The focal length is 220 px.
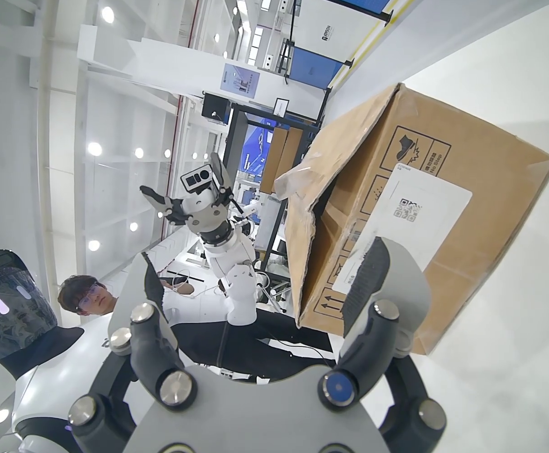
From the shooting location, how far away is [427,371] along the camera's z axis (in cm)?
24.8

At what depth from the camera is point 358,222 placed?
0.649 ft

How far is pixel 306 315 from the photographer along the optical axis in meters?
0.24

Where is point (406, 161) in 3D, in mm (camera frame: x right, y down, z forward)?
(108, -52, 179)

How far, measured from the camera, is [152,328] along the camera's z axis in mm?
70

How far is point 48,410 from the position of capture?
305 mm

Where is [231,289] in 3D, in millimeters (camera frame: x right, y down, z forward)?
(-98, 151, 502)

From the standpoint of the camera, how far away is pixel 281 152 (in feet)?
3.37

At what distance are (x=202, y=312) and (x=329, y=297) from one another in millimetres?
566

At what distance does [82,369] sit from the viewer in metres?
0.36

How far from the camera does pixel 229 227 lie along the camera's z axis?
0.41m

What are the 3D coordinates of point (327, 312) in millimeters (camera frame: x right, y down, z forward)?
(57, 94, 232)

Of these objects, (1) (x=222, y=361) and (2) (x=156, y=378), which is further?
(1) (x=222, y=361)

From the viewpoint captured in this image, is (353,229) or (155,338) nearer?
(155,338)

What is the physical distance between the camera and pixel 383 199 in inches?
7.49

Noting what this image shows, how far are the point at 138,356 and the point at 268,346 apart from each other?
1.13 meters

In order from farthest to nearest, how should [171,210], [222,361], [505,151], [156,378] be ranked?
[222,361], [171,210], [505,151], [156,378]

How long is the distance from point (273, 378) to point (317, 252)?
0.99 meters

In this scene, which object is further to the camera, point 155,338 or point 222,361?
point 222,361

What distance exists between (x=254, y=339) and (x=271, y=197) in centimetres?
68.2

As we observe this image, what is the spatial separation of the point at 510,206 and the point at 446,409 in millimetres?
211

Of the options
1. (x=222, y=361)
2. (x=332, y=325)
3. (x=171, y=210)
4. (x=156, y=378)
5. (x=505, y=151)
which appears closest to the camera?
(x=156, y=378)

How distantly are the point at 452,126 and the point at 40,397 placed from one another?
668 millimetres
